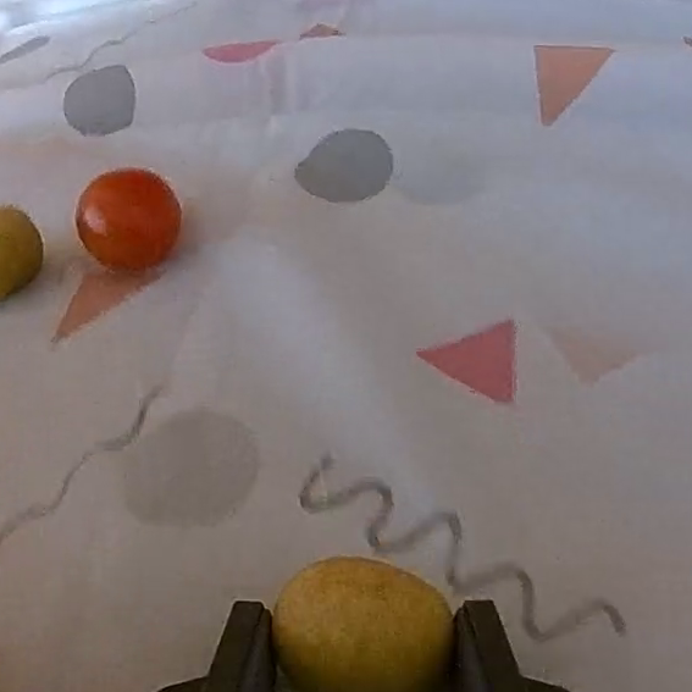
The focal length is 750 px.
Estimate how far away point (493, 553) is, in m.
0.14
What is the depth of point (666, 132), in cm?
20.8
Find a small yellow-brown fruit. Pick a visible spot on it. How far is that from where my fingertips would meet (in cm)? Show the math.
Where the fingertips would meet: pixel (365, 629), depth ≈ 12.9 cm
Small yellow-brown fruit: pixel (363, 652), depth ≈ 10.7 cm
Ahead = object depth − fingertip depth = 10.7 − 12.9 = -2.2 cm
Right of the fingertips ≈ -0.1 cm
Down from the fingertips ≈ -0.3 cm
Total distance = √(ahead² + right² + down²) = √((-2.2)² + (-0.1)² + (-0.3)²) = 2.2 cm
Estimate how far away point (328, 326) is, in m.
0.18
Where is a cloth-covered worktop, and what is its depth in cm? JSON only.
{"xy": [623, 328], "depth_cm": 16.7}
